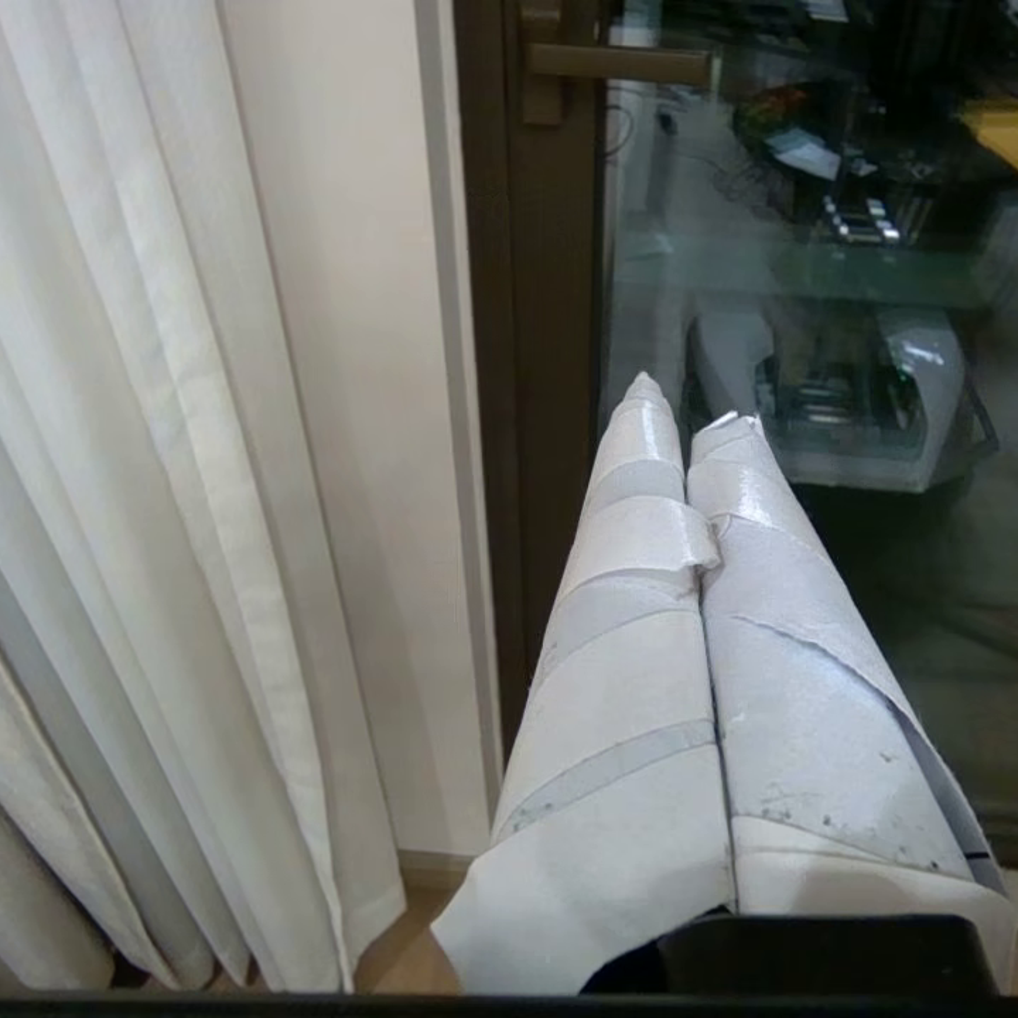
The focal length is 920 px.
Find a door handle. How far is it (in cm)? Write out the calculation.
Pixel: (554, 58)
Edges: (523, 62), (710, 62)
Apparent size = 710 − 523 = 187 px
Real size ≈ 11.8 cm
Distance = focal length × real size / apparent size = 920 × 11.8 / 187 = 58.1 cm
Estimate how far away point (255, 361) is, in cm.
61.4
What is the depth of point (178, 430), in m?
0.578
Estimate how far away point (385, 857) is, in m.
1.092
